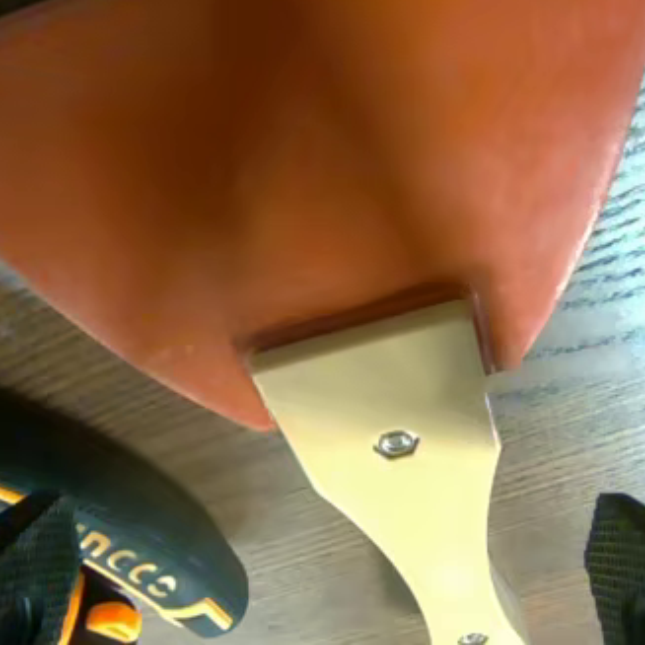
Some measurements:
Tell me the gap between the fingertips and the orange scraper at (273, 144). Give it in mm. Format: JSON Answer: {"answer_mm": 55}
